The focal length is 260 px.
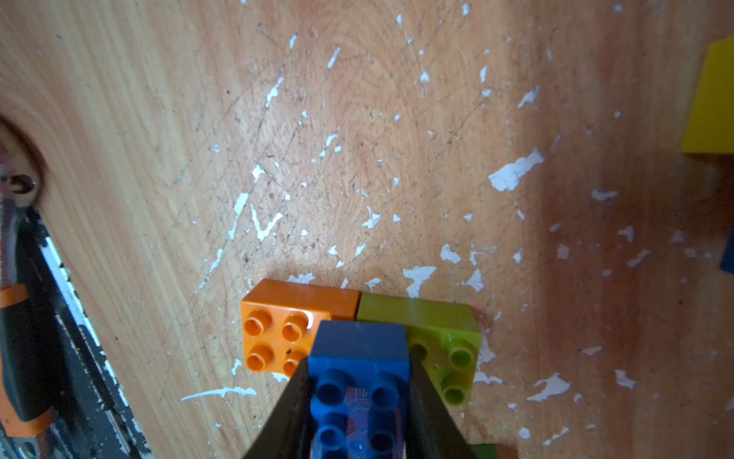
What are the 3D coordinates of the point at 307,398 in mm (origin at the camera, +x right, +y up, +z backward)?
(-15, -46, -72)

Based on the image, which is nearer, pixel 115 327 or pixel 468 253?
pixel 468 253

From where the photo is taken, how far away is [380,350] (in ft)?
0.265

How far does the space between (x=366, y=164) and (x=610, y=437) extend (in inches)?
6.48

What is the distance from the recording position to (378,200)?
10.9 centimetres

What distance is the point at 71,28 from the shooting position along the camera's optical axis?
0.360 ft

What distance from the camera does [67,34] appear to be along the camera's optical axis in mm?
111

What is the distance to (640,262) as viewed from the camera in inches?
4.00

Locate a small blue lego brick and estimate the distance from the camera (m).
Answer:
[360,382], 0.077 m

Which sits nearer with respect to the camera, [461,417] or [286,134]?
[286,134]

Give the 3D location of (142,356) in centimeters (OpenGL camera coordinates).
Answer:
(-12.5, -7.1, -14.8)

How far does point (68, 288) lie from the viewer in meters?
0.147

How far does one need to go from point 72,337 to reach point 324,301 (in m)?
0.167

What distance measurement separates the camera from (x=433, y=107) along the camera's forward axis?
0.098m

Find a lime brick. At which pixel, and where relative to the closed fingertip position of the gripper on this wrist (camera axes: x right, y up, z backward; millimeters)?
(448, 341), offset (34, 8, -4)

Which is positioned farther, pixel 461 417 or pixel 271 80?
pixel 461 417

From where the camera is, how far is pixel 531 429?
0.412 feet

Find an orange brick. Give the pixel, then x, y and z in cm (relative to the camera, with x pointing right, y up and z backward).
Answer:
(278, 329), at (-3.4, -4.1, -10.9)

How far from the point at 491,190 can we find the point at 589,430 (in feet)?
0.392

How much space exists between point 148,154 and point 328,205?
0.087 m
